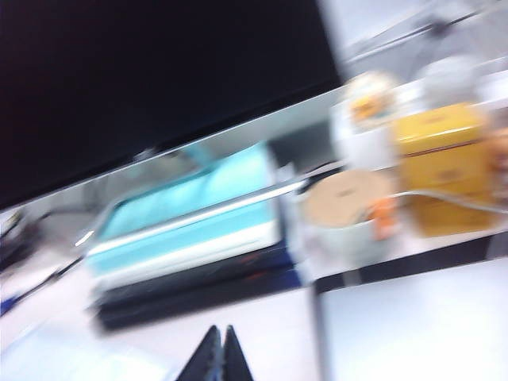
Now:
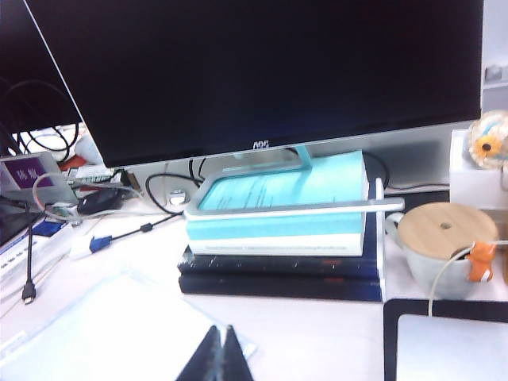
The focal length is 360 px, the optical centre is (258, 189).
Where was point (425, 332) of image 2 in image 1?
[347, 303]
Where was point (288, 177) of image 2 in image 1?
[192, 184]
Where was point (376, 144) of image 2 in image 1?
[274, 134]
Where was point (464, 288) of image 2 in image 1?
[378, 249]
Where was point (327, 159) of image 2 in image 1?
[228, 158]
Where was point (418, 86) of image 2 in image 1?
[288, 62]
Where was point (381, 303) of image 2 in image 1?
[305, 287]
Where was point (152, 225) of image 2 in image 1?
[59, 273]
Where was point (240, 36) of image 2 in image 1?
[91, 39]
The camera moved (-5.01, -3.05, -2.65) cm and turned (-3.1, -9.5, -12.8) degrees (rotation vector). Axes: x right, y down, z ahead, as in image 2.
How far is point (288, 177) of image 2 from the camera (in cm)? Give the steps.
Match in image 1: (192, 184)
Lens distortion: small
With the camera's turn undone = (192, 184) rotated by (3.1, 9.5, 12.8) degrees = (257, 157)
Disparity in x = 257 - 288 = -31 px
Pixels from centre = 257 - 258 = -1 px
Depth = (focal length * move right - pixels from centre * move ahead) / disparity = (360 * (-5.01) - (-1) * (-2.65)) / (-31) = (-1803.6 - 2.65) / (-31) = -1806.25 / (-31) = 58.3 cm
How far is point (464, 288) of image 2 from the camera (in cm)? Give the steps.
Match in image 1: (378, 249)
Lens distortion: small
With the camera's turn undone = (378, 249) rotated by (3.1, 9.5, 12.8) degrees = (431, 266)
Disparity in x = 431 - 464 = -33 px
Pixels from centre = 431 - 258 = 173 px
Depth = (focal length * move right - pixels from centre * move ahead) / disparity = (360 * (-5.01) - 173 * (-2.65)) / (-33) = (-1803.6 - (-458.45)) / (-33) = -1345.15 / (-33) = 40.8 cm
